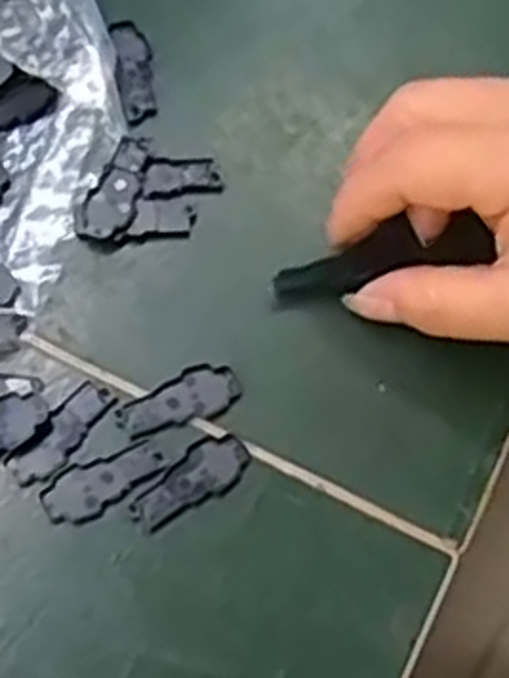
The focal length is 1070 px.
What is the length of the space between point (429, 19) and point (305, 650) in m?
0.22

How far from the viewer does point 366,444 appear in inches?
12.99

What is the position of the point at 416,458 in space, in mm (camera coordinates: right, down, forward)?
(49, 36, 329)

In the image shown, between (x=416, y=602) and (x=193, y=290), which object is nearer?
(x=416, y=602)

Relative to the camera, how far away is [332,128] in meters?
0.37

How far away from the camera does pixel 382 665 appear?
0.31 meters

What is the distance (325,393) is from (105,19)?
0.512 feet

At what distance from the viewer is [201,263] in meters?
0.35

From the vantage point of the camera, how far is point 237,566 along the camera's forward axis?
12.26 inches

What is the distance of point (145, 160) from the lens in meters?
0.36

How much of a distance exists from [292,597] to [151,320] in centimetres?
9.6

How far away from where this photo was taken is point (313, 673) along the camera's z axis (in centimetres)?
30.3

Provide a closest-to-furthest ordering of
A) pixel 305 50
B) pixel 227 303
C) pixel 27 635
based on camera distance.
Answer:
pixel 27 635 → pixel 227 303 → pixel 305 50

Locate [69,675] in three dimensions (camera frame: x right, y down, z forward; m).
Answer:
(-0.052, 0.095, 0.299)

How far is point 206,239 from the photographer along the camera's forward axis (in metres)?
0.35

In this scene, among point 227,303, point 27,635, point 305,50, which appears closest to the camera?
point 27,635

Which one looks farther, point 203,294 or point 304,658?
point 203,294

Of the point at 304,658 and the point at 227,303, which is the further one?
the point at 227,303

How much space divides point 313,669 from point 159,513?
62 millimetres

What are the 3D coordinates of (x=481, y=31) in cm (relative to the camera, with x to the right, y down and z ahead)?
(7.9, -10.8, 38.3)

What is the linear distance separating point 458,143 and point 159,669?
0.550 feet

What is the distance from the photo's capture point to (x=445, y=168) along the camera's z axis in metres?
0.30

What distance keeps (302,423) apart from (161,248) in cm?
7.4
